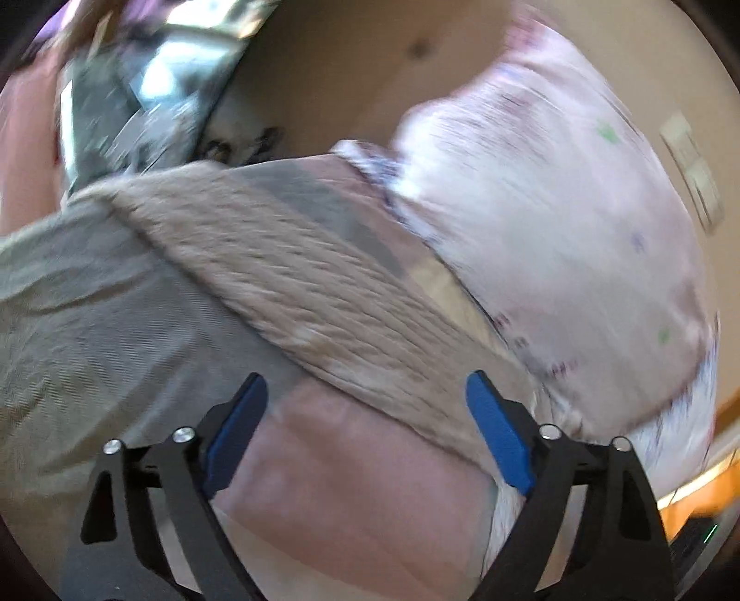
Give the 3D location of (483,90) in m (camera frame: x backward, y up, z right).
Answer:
(-0.262, 0.276, 0.148)

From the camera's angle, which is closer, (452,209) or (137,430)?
(137,430)

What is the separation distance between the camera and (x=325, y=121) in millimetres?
507

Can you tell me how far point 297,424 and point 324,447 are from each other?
21mm

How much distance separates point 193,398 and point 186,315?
0.146 feet

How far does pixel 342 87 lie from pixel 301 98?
0.094 meters

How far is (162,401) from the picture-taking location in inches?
3.99

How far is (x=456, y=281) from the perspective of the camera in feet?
1.089

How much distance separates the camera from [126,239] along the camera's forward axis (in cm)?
11.9

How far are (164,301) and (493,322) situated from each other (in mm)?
347

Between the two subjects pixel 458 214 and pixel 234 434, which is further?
pixel 458 214

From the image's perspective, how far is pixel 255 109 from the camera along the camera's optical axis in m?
0.498

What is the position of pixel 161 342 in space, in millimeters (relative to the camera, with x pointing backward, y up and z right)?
(-113, -18, -102)

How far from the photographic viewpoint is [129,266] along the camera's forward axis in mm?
115

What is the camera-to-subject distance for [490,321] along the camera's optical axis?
1.121 ft

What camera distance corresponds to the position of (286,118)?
1.687 ft
